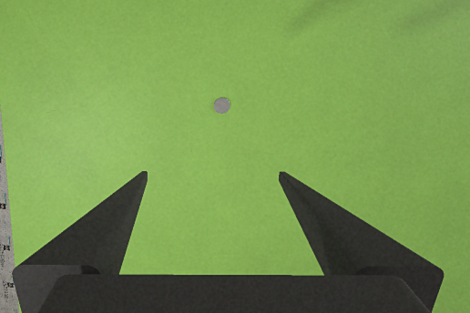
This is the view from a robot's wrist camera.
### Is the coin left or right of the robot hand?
Right

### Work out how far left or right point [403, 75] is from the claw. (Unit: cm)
22.9 cm right

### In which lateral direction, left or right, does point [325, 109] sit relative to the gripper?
Right

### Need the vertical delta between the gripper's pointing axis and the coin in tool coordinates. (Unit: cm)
0.6 cm up

